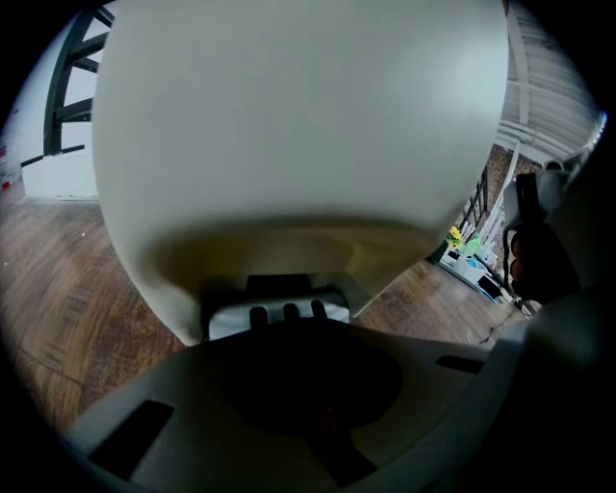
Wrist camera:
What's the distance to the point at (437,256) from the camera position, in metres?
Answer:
Approximately 0.436 m
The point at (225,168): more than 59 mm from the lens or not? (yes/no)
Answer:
Yes
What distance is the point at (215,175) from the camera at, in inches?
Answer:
Approximately 3.6 in
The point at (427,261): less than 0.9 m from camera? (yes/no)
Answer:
Yes
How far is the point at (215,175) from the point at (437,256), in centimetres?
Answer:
Approximately 66.1 cm
